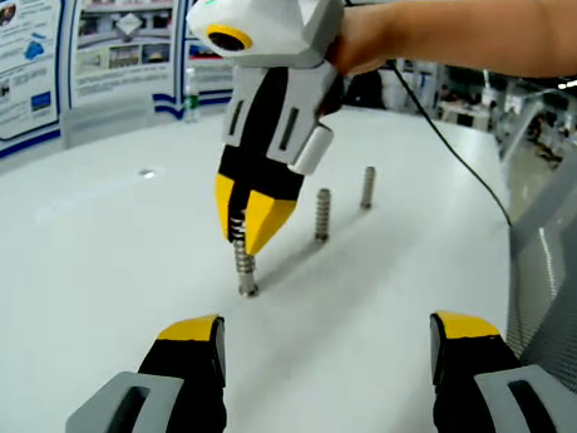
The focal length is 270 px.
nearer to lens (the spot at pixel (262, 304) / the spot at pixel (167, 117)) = the spot at pixel (262, 304)
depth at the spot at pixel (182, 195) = 15.2 inches
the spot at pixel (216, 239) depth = 11.5 inches
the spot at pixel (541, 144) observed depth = 122.5 inches
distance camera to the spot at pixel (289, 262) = 10.1 inches
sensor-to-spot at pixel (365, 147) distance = 25.9 inches
